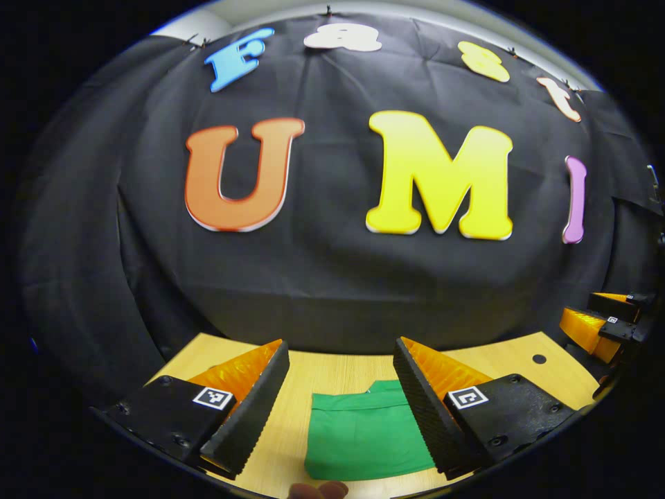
Input: Could you estimate how far point 495,314 is from the camera? Tell me briefly.
Output: I'd say 412 millimeters.
Input: Could you estimate how far point 318,143 is from the camera? Tell me briefly.
Output: I'd say 411 millimeters.
Input: Could you estimate how far point 476,154 is from the camera? Tell me briefly.
Output: I'd say 369 millimeters.
Input: Could you estimate how far point 361,375 is from the camera? Tell me briefly.
Output: I'd say 402 millimeters.
Input: Could you estimate how far point 451,246 is from the camera? Tell me briefly.
Output: I'd say 409 millimeters.
Input: Could you estimate how far point 183,332 is from the camera? Tell me briefly.
Output: I'd say 510 millimeters.
Input: Report the depth value at point 499,134. Tell me briefly.
Output: Estimated at 345 millimeters.
Input: What's the 3D distance point 361,375 to point 476,154? Tell me briefly.
Output: It's about 605 millimeters.
